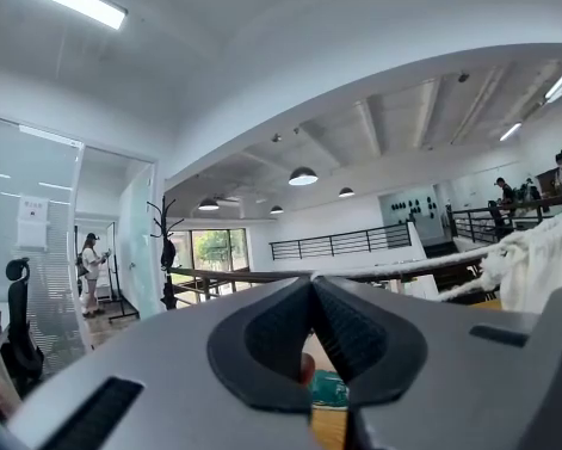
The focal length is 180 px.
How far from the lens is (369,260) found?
6261 mm

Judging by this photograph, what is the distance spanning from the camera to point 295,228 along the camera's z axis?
25.723 ft

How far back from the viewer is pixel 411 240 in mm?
5175

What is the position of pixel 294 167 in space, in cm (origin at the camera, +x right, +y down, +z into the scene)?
(41.0, -189.9, 573.2)

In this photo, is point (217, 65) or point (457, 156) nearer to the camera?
point (217, 65)

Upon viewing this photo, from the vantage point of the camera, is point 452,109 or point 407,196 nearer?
point 452,109

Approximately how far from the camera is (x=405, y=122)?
140.01 inches

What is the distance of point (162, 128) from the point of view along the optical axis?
80.67 inches

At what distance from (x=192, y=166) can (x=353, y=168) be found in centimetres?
605.2

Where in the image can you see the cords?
(469, 262)

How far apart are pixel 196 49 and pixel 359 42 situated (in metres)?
1.93

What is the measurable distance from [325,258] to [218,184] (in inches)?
191.12

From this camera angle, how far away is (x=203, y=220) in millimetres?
5442

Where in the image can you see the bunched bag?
(541, 256)

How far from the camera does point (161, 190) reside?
2.13 meters

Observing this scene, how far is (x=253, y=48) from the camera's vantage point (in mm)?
1363

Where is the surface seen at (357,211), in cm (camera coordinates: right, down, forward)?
(294.7, -45.5, 653.7)

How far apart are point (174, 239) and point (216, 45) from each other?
5.63 meters
